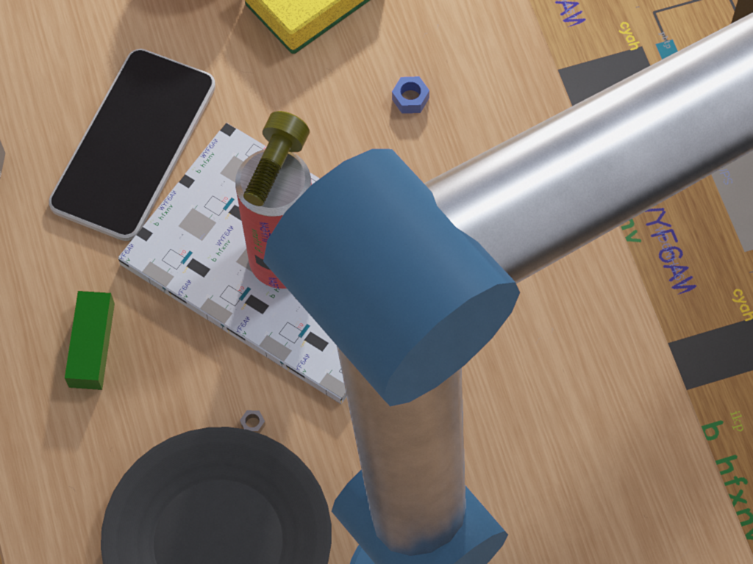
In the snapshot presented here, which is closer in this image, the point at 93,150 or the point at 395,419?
the point at 395,419

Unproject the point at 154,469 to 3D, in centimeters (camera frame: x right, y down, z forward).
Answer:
(-16.1, 13.6, 138.6)

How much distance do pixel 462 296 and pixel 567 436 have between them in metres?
0.641

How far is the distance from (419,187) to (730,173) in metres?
1.421

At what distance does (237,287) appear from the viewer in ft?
4.743

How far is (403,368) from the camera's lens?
79.3 centimetres

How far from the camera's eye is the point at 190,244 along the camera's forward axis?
1.461 meters

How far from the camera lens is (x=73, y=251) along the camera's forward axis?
1473 millimetres

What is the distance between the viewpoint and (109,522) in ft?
4.483

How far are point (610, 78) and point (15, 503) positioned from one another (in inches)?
42.40

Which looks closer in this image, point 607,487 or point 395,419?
point 395,419

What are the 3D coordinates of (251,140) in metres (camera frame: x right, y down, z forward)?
(-0.098, -0.110, 1.497)

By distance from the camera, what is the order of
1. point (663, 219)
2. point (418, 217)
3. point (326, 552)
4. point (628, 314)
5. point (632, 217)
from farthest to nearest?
point (663, 219)
point (628, 314)
point (326, 552)
point (632, 217)
point (418, 217)

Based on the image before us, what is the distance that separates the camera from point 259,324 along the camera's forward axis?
143.3 cm

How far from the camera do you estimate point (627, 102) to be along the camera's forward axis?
86.7 centimetres

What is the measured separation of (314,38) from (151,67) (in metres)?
0.132

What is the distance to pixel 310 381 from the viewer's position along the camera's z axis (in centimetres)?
141.8
